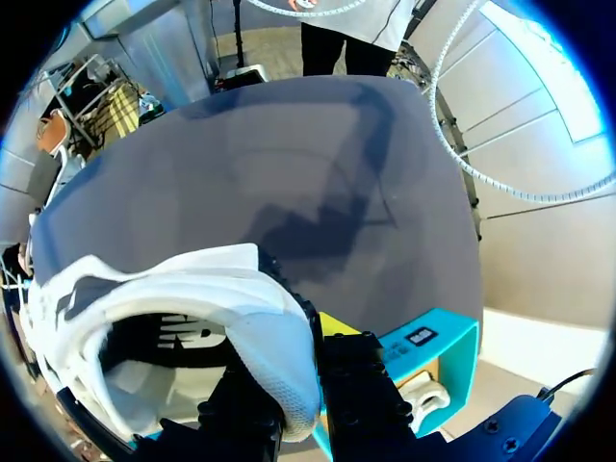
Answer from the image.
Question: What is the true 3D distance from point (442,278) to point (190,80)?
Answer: approximately 1040mm

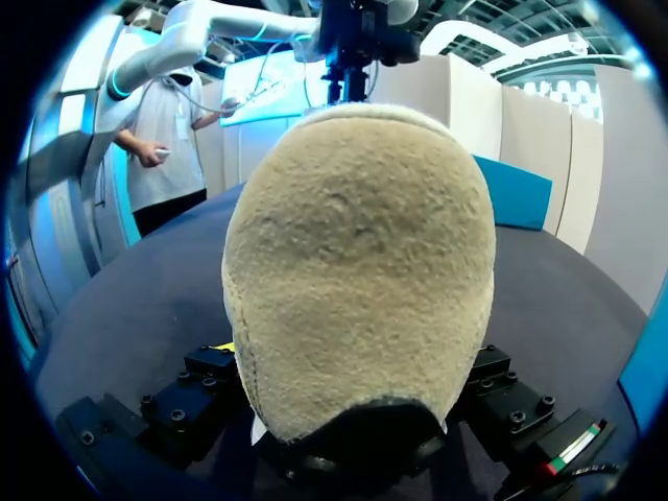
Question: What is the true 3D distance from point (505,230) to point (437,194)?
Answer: approximately 468mm

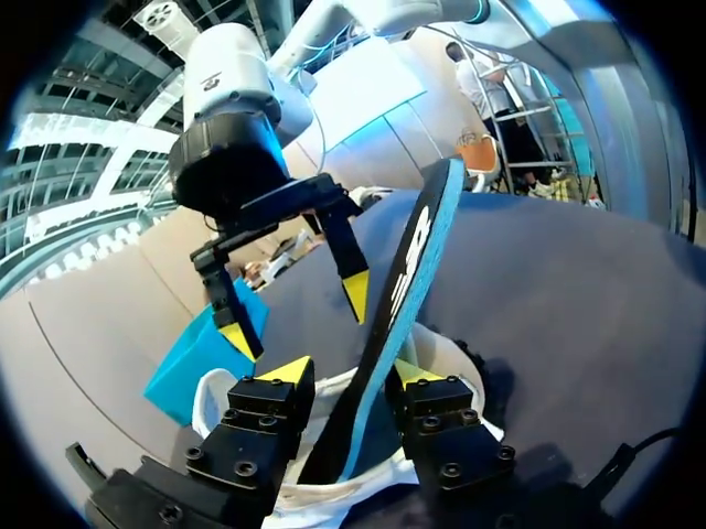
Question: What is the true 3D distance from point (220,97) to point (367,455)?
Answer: approximately 335mm

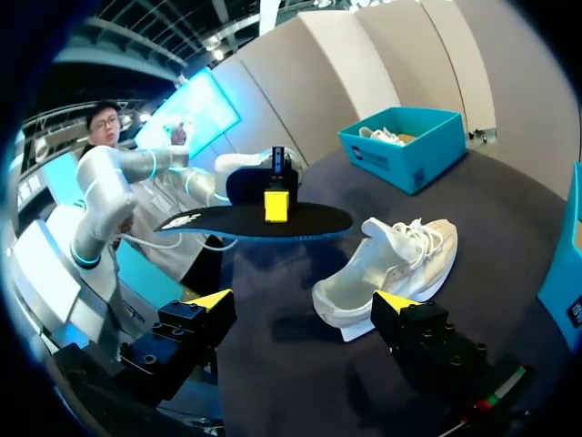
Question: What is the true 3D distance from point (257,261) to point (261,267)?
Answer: approximately 34mm

